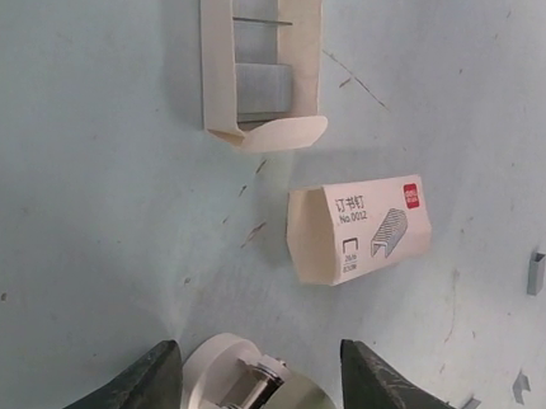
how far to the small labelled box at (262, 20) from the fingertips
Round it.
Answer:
9 cm
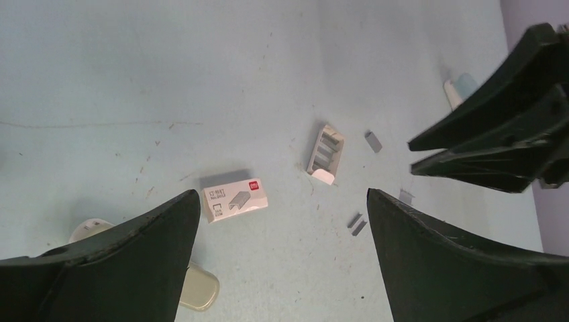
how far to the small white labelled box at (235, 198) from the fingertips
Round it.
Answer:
12 cm
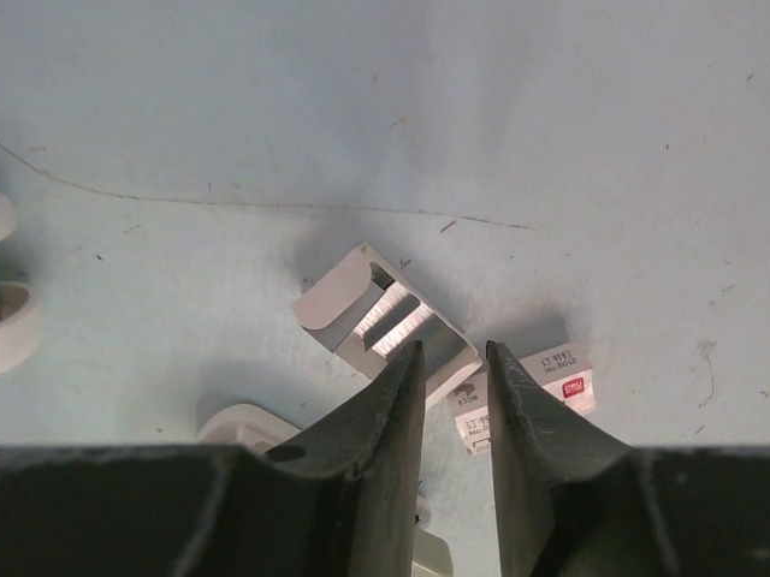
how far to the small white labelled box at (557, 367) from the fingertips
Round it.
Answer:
6 cm
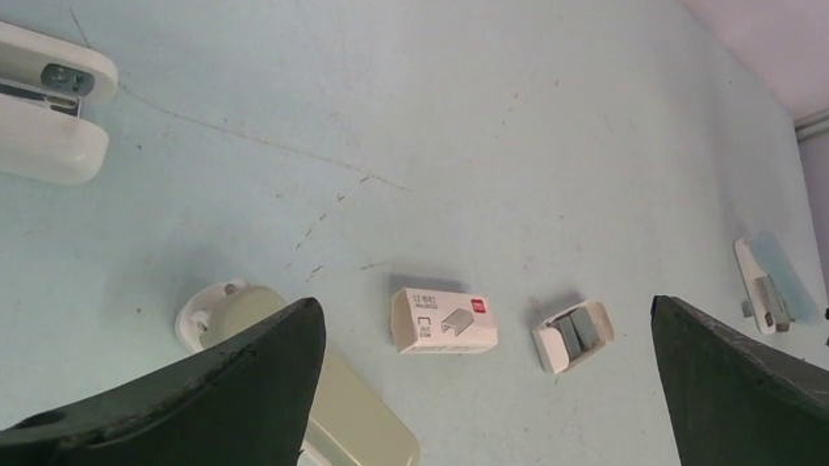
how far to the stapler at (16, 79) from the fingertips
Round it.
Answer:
19 cm
